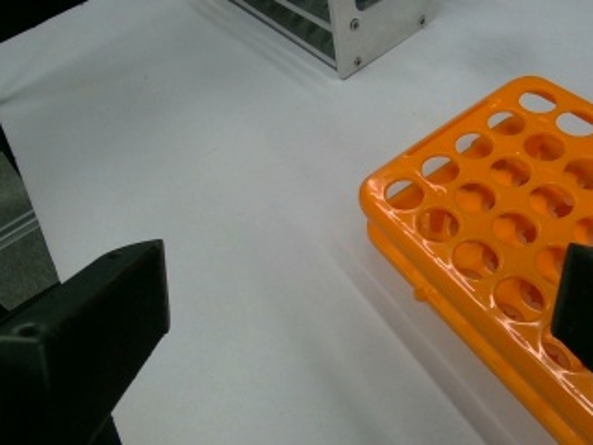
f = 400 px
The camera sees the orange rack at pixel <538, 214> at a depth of 16.7cm.
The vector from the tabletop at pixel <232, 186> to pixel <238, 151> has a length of 3.3cm.
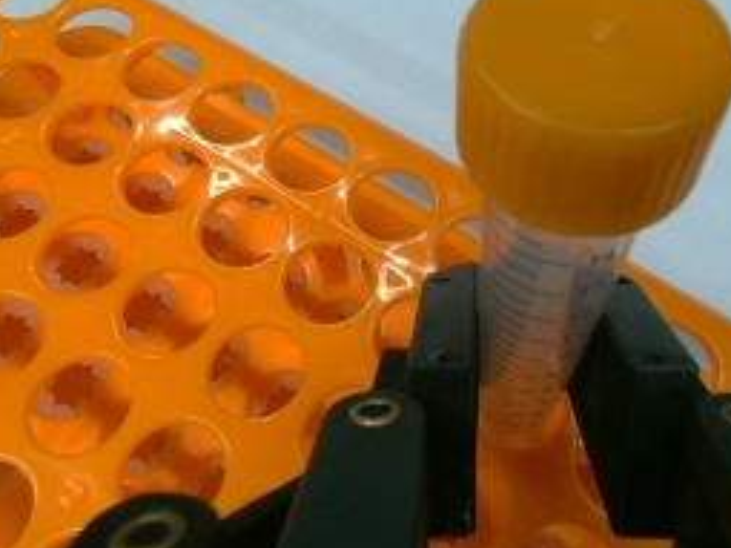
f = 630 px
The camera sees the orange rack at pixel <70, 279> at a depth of 14.1cm.
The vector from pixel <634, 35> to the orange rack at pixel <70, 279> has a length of 12.6cm.
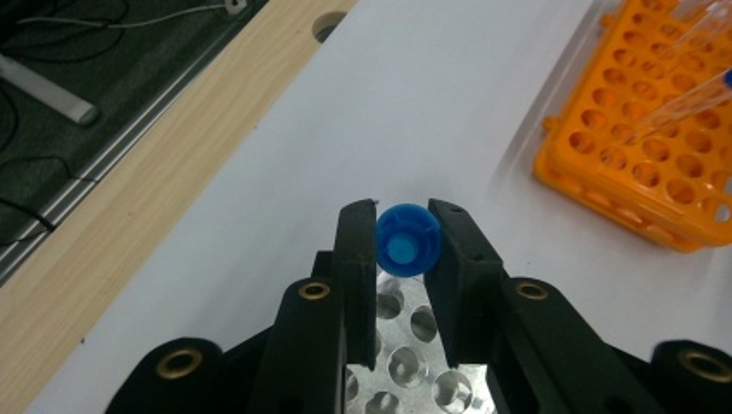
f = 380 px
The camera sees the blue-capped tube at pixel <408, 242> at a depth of 9.2cm.
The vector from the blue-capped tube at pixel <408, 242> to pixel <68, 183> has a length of 129.5cm.
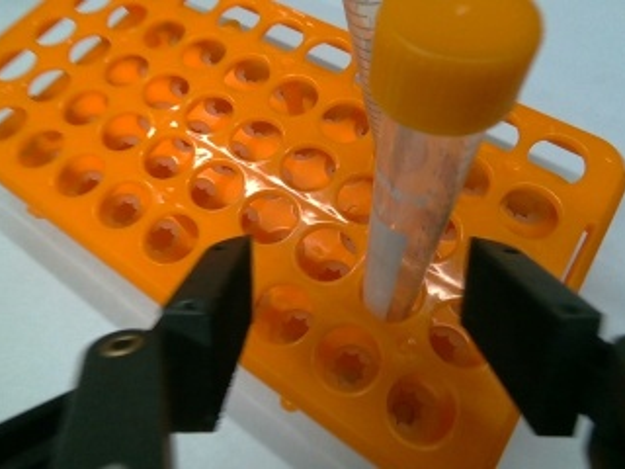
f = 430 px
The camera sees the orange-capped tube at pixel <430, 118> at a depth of 5.3cm.
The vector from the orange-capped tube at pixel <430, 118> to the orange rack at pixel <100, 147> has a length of 13.7cm.
